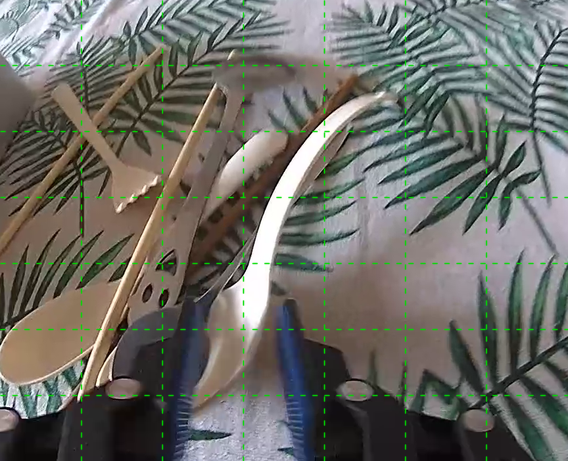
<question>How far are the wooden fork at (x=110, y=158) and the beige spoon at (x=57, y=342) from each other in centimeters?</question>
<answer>9.4cm</answer>
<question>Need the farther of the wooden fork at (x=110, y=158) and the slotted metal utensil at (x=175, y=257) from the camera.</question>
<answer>the wooden fork</answer>
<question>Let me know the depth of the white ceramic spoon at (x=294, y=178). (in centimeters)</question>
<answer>14.9cm</answer>
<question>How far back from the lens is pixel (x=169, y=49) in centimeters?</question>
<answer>23.2cm</answer>
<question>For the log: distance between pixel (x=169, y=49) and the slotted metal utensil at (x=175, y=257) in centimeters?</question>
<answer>15.3cm</answer>
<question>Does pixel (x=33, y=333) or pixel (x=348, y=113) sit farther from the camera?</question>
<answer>pixel (x=348, y=113)</answer>
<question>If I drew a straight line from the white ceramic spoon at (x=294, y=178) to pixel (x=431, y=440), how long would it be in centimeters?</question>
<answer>10.3cm</answer>
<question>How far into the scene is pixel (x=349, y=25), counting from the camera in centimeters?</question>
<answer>21.5cm</answer>
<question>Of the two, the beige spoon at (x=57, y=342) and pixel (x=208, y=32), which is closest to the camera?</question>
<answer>the beige spoon at (x=57, y=342)</answer>
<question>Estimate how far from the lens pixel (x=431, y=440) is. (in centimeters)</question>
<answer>7.1cm</answer>
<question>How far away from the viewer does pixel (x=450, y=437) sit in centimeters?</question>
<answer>7.2cm</answer>
